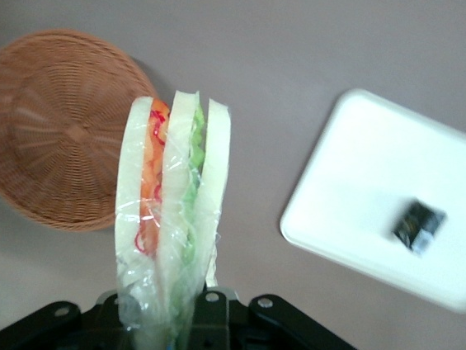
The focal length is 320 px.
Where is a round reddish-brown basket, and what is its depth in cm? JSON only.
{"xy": [52, 97], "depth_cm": 49.2}
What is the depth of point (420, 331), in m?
0.572
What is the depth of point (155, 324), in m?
0.108
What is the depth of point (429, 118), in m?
0.495
